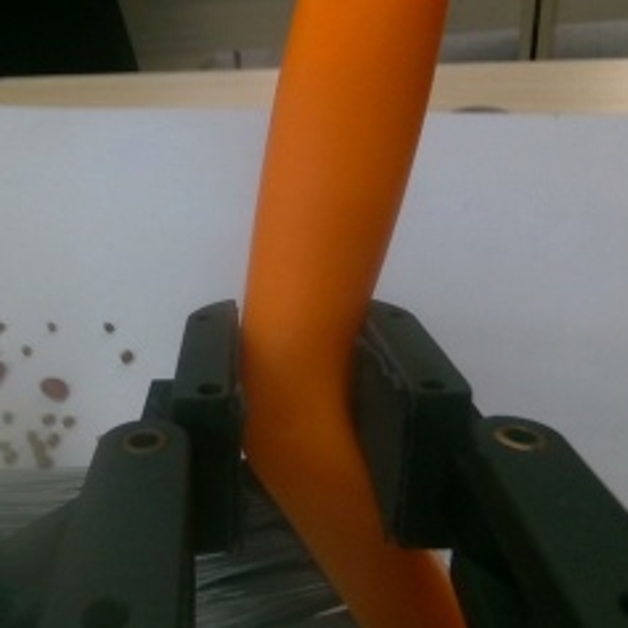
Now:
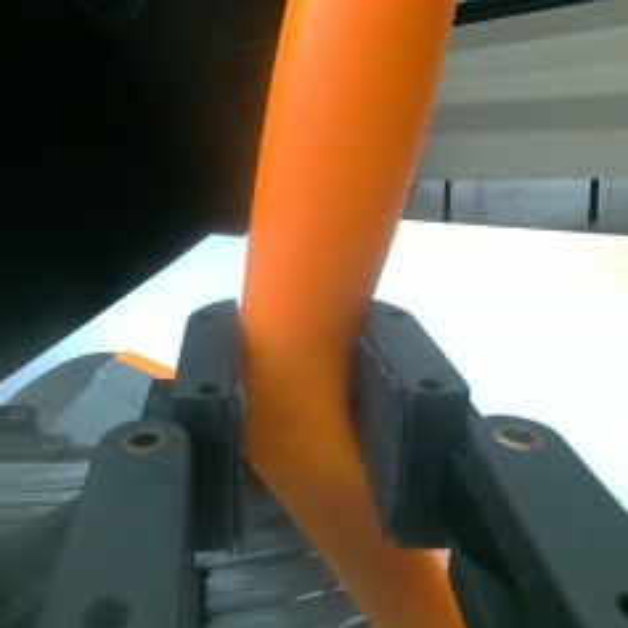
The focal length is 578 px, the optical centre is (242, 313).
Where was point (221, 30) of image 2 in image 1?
out of view
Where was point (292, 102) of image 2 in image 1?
moved
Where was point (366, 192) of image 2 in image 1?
moved
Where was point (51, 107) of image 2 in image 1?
out of view
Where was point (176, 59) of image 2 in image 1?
out of view
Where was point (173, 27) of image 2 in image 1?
out of view
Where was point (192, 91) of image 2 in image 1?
out of view
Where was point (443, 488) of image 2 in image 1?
on the gripper
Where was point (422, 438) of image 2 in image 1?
on the gripper
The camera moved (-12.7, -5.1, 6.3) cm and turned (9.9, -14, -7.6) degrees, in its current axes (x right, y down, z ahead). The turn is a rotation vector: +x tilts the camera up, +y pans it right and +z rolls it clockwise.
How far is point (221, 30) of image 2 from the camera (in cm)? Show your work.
Same point in image 1: out of view, so can't triangulate
Estimated depth ≈ 126.3 cm
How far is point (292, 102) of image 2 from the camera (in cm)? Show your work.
Same point in image 1: it moved, so can't triangulate
Estimated depth ≈ 7.8 cm
